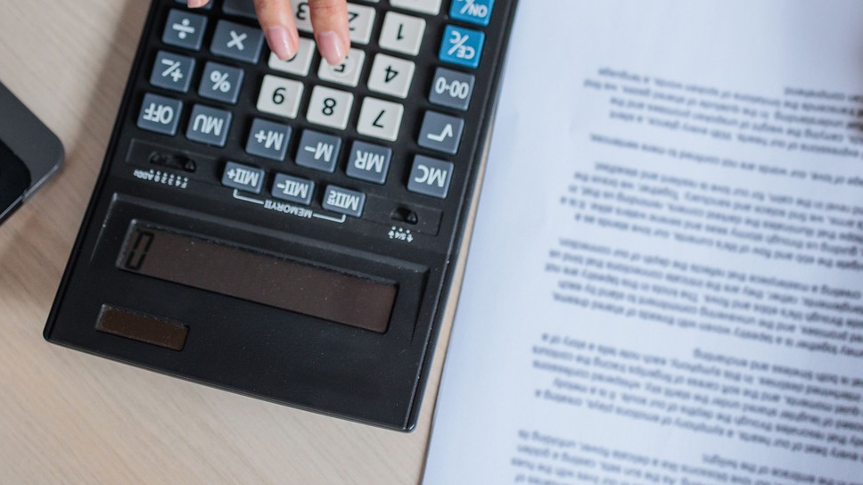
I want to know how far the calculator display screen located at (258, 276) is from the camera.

50 centimetres from the camera.

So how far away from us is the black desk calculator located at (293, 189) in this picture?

I'd estimate 51 centimetres.

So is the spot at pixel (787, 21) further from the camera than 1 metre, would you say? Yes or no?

No.

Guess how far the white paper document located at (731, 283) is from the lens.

Close to 49 centimetres.

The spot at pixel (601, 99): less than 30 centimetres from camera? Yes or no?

No.

